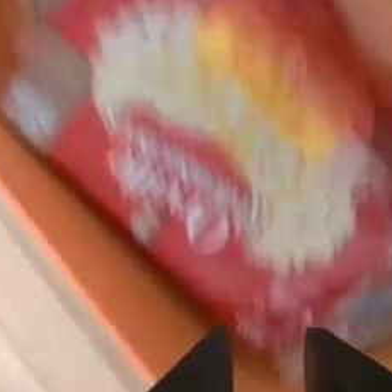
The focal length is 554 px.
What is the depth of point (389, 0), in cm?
21.5
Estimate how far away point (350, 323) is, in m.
0.233
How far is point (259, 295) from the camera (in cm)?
23.5
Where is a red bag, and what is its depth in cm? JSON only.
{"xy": [242, 166], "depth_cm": 21.9}
